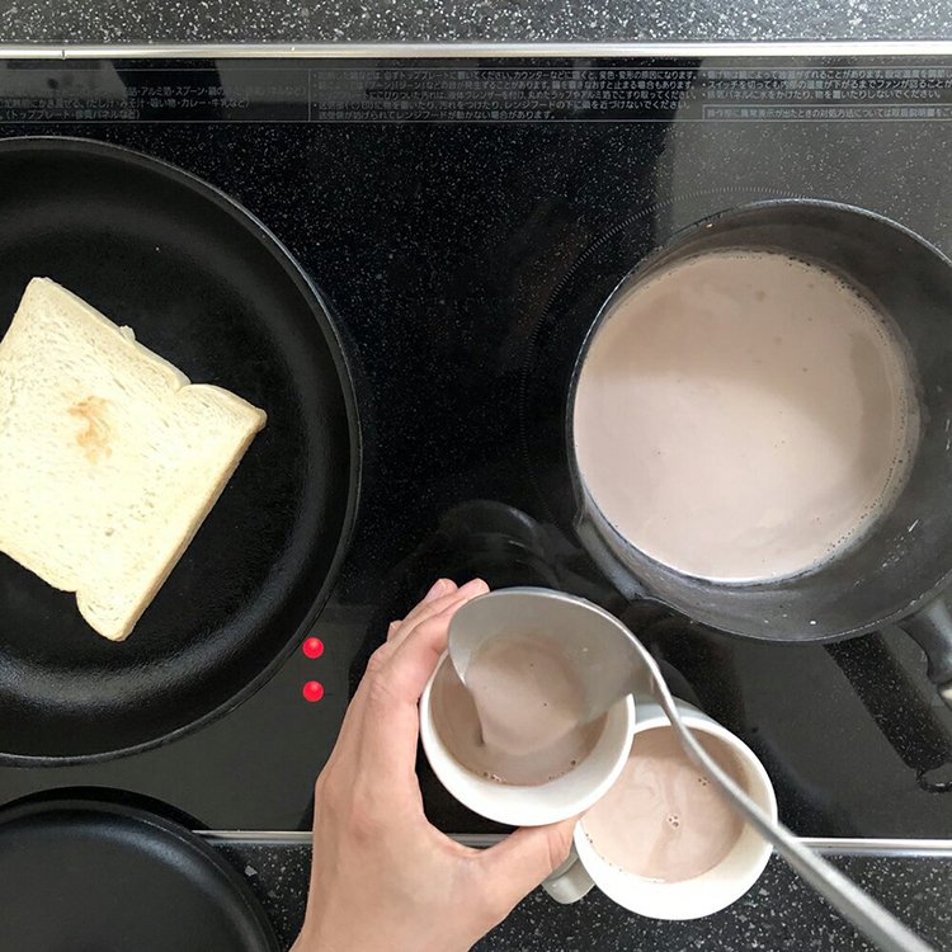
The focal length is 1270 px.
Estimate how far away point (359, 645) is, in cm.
57.9
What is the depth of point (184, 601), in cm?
59.0
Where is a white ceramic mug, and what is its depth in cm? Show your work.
Position in the image: (686, 891)
Opposite edges: (559, 901), (759, 762)
Size in pixels = sqrt((759 - 559)^2 + (901 - 762)^2) = 244 px
Physical size: about 10.5 cm
Distance = focal length * physical size / size in pixels = 1270 * 10.5 / 244 = 54.7 cm
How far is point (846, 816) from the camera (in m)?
0.583
